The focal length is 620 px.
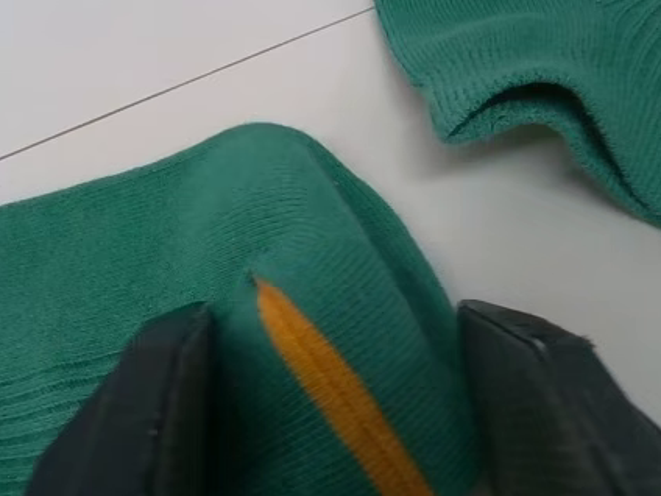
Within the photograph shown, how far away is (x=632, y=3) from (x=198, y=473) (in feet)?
0.443

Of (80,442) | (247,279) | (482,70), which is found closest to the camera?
(80,442)

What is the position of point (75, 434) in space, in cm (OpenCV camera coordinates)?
(-2.8, 2.0, 6.4)

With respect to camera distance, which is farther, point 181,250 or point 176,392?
point 181,250

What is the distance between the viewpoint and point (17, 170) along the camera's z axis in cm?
15.9

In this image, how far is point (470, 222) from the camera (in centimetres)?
12.9

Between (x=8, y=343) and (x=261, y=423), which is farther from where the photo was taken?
(x=8, y=343)

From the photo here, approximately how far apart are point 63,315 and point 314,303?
5.0 centimetres

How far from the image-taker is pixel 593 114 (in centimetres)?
11.9

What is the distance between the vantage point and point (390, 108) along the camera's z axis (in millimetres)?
151

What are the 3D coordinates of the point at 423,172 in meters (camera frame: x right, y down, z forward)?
(0.020, -0.017, 0.137)

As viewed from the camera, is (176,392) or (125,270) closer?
(176,392)

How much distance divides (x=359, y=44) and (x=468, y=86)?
0.053 metres

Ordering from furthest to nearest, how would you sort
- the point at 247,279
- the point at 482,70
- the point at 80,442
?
the point at 482,70 → the point at 247,279 → the point at 80,442

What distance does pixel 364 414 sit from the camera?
79 millimetres

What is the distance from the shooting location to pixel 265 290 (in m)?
0.085

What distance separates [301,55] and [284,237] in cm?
8.7

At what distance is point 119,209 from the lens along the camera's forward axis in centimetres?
12.3

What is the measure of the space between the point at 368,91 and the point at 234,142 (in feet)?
0.166

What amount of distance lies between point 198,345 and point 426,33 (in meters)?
0.102

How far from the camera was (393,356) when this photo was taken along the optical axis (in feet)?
0.279

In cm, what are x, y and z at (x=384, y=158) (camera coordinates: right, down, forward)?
(1.2, -2.0, 14.1)

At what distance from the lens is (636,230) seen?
4.89 inches
